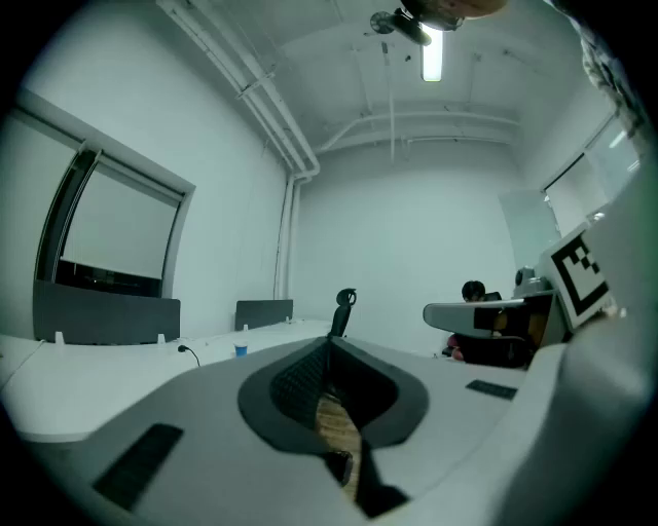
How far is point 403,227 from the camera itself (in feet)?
5.911

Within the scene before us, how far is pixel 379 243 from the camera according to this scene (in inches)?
73.03

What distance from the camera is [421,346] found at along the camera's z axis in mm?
1498

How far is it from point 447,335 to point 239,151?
293.6cm

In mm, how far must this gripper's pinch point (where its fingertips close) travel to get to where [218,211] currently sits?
1368

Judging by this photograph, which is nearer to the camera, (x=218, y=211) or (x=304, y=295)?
(x=218, y=211)

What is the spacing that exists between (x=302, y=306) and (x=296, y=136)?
208.1 cm

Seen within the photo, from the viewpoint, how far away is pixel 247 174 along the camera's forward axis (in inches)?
52.08

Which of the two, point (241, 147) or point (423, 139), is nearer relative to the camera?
point (241, 147)

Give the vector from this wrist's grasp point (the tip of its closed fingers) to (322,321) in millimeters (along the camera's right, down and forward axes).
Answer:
(-76, 659, 1718)

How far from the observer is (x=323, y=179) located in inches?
90.00

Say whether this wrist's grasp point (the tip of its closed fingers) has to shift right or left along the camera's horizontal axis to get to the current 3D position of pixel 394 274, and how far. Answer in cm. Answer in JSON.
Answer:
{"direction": "right", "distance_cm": 77.5}

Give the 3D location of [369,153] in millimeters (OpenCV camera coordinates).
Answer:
(672, -1767, 2159)

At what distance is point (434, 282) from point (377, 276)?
2.200 ft

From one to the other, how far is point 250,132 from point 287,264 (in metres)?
1.624

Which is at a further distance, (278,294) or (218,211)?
(278,294)

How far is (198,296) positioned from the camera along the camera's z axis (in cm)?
88.0

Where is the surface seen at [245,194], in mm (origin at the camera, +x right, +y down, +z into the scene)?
(-790, -655, 1316)

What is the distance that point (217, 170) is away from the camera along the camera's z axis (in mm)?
1002

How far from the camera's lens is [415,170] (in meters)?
1.872

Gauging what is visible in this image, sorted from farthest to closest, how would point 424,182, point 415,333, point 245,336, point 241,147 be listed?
point 424,182, point 415,333, point 241,147, point 245,336

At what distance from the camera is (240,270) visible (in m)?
1.266

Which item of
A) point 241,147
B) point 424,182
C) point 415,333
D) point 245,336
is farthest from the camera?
point 424,182

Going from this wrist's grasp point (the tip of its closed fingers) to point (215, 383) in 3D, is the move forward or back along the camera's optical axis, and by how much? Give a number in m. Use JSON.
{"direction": "back", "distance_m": 0.060}

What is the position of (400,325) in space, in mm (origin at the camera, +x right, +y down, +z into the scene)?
(835, 719, 1625)

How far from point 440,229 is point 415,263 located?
0.547 metres

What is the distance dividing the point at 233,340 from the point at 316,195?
6.927 ft
